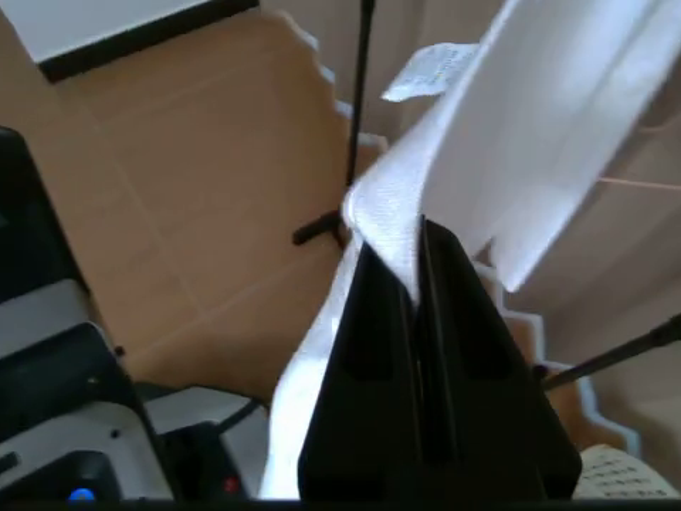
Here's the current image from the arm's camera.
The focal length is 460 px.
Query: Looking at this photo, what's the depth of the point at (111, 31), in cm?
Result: 171.2
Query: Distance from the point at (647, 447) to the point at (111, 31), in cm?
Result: 222.3
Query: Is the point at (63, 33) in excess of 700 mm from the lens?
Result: yes
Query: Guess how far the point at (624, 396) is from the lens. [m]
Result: 1.263
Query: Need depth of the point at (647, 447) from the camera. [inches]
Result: 49.2
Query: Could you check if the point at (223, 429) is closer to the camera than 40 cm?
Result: no
